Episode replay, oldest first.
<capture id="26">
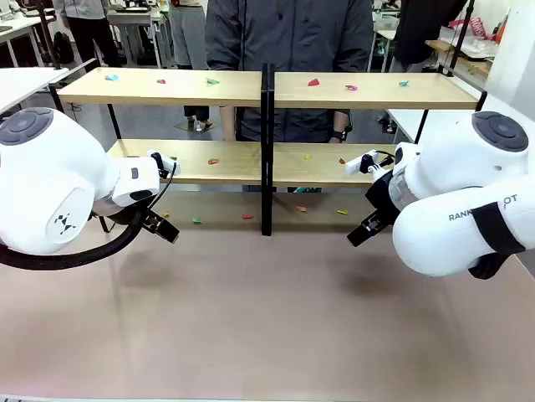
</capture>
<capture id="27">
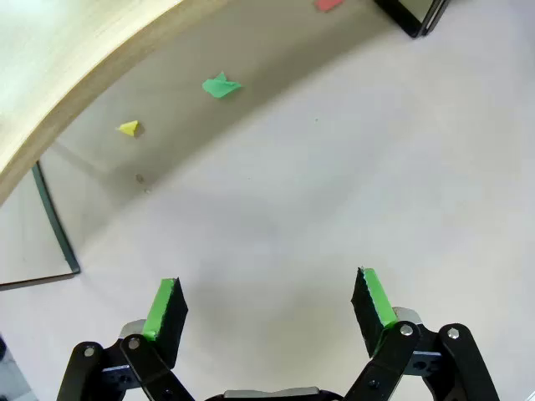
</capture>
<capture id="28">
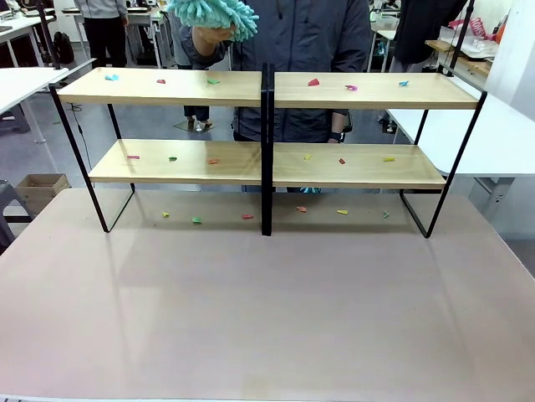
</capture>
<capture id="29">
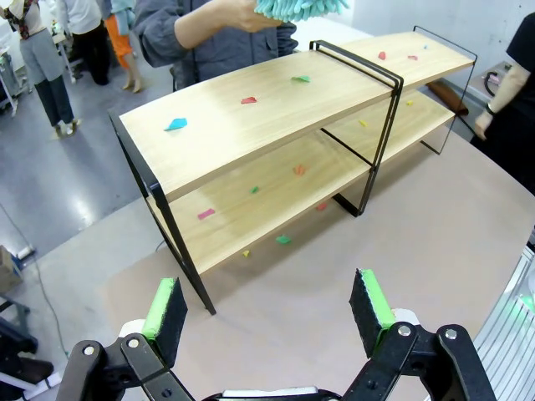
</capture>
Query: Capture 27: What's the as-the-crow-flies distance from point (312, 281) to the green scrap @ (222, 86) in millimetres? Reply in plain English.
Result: About 159 mm, straight-line.
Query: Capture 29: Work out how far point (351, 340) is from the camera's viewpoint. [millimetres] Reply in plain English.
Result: Somewhere near 527 mm.
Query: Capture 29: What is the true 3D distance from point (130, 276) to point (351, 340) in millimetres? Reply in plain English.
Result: 499 mm
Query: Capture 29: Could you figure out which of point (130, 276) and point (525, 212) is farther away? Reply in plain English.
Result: That's point (525, 212).
